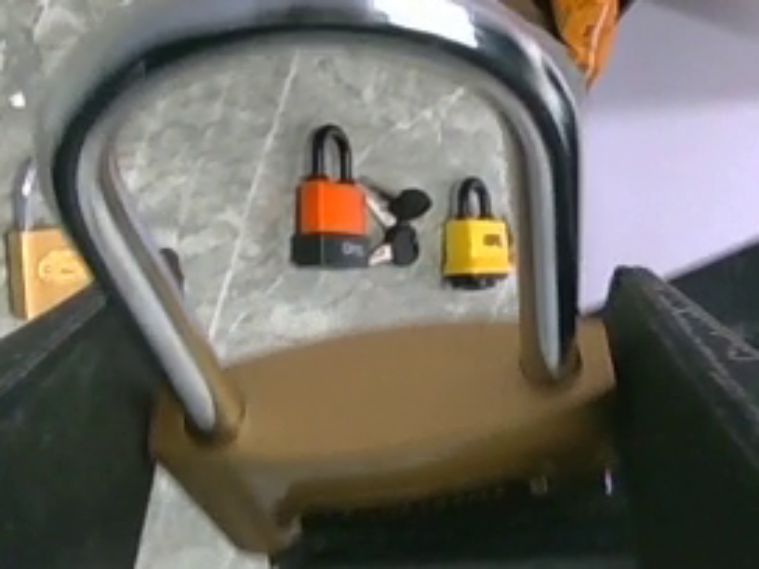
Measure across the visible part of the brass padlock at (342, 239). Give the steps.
Physical size ~ 4.9 cm
Edges: (109, 296), (578, 182)
Apparent size = sqrt((578 - 109)**2 + (296 - 182)**2) = 483 px
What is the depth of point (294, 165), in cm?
54.2
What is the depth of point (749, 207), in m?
0.88
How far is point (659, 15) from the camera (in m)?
0.93
